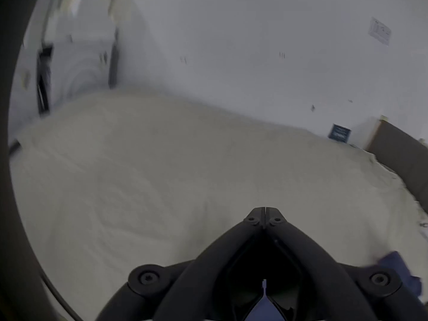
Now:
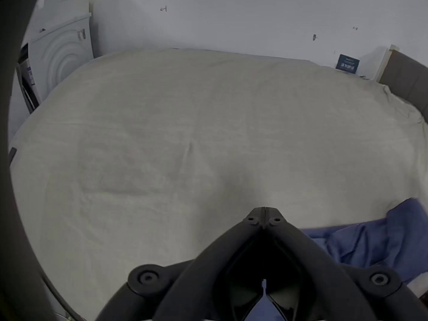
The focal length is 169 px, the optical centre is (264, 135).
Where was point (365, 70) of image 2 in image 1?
[355, 139]
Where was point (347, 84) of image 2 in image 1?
[338, 151]
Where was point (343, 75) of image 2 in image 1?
[335, 143]
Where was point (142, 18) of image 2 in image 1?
[161, 62]
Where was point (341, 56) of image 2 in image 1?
[334, 126]
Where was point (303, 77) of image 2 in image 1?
[299, 148]
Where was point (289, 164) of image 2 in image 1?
hidden
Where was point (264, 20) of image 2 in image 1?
[270, 88]
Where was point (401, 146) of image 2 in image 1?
[381, 211]
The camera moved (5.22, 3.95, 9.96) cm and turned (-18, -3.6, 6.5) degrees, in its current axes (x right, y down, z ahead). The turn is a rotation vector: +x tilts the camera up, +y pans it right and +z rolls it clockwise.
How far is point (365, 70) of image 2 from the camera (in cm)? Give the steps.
Same point in image 1: (355, 139)
Lens distortion: too large to triangulate
Estimated depth ≈ 109.3 cm
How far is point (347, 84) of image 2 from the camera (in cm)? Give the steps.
Same point in image 1: (338, 151)
Lens distortion: too large to triangulate
Estimated depth ≈ 80.5 cm
